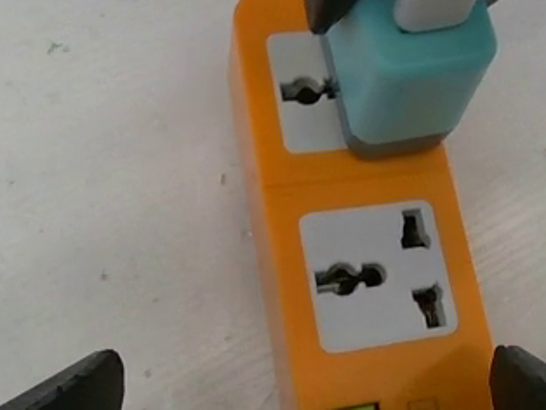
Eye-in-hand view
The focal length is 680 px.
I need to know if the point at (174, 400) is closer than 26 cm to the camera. yes
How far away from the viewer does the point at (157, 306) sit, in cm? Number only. 19.3
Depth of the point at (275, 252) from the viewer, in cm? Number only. 15.8
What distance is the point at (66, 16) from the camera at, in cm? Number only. 22.8
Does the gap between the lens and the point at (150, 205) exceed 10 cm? yes
